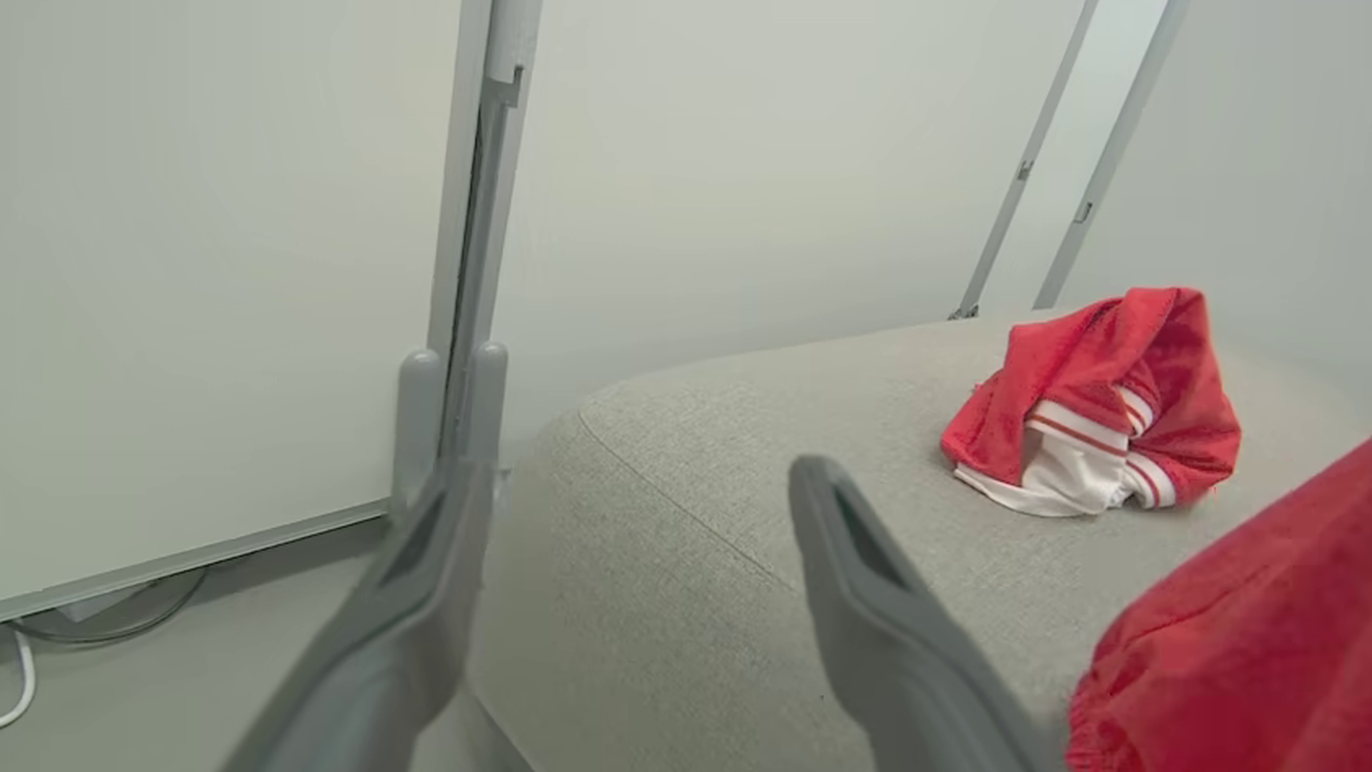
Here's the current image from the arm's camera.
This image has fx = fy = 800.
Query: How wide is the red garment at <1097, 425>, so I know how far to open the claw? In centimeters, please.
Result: Roughly 10.7 centimeters.
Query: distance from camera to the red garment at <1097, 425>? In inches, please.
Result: Roughly 16.3 inches.
